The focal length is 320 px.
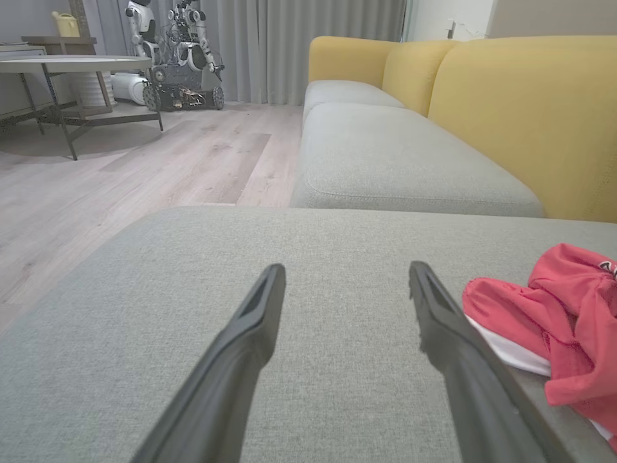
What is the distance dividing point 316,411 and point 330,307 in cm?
9.6

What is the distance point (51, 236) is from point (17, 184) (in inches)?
24.09

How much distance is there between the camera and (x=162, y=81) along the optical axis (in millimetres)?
2955

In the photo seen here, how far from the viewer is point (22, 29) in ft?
8.025

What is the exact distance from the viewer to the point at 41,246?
3.463 ft

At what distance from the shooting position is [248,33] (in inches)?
131.84

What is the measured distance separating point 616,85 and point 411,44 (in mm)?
1772

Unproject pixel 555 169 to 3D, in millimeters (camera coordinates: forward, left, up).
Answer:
(661, -570, 146)

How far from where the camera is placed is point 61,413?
21.2cm

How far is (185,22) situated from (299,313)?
3515 mm

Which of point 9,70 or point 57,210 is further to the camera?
point 9,70

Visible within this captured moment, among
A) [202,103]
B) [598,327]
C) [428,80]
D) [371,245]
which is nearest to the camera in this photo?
[598,327]

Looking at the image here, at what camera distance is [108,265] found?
36.6cm

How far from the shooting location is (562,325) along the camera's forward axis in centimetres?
20.7

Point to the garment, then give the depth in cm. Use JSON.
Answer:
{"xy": [615, 334], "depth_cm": 16.9}

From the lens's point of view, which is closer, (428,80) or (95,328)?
(95,328)

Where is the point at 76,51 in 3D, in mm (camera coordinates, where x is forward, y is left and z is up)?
(2486, 1710, 1331)

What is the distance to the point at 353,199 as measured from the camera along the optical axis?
24.80 inches

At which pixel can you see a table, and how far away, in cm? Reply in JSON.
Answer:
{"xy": [62, 63], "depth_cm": 161.5}
